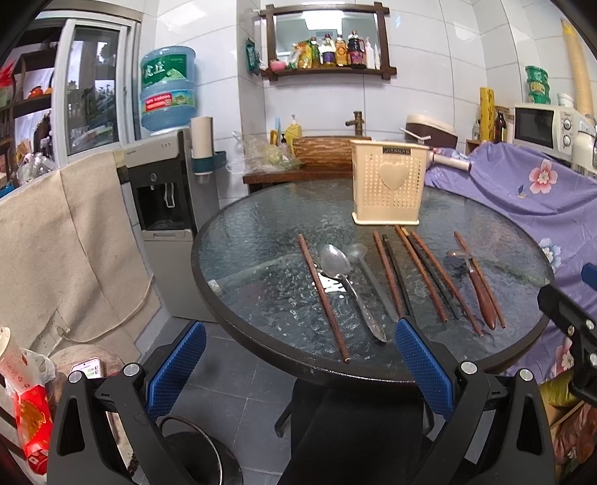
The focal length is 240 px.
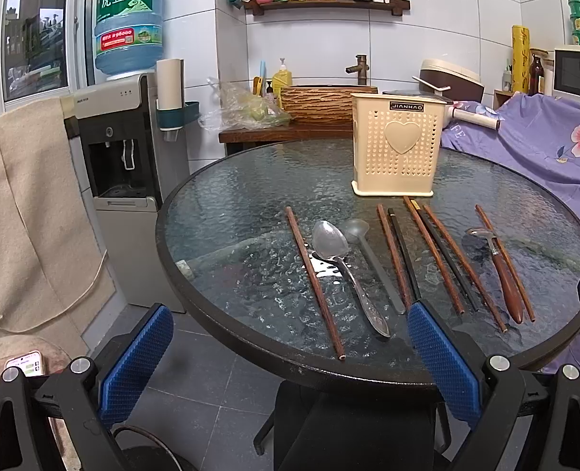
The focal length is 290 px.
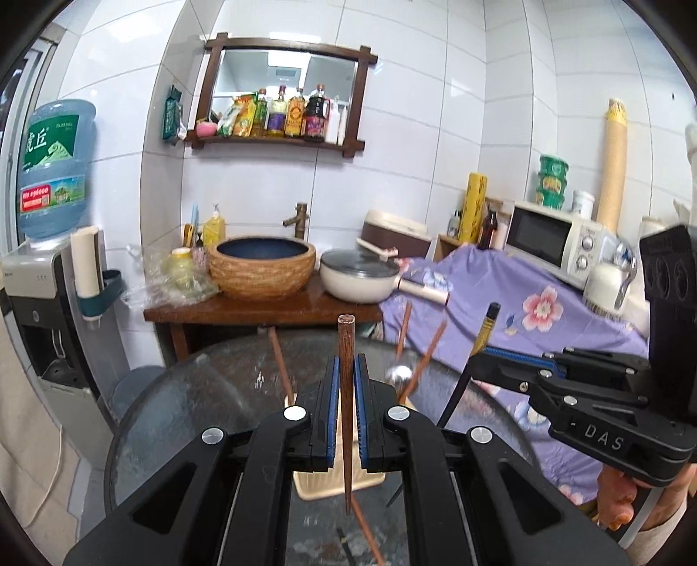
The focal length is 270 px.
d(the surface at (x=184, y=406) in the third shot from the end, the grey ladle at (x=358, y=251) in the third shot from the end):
927 mm
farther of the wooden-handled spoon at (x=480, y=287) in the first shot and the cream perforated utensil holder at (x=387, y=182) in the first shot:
the cream perforated utensil holder
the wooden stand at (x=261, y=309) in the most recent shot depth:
788 mm
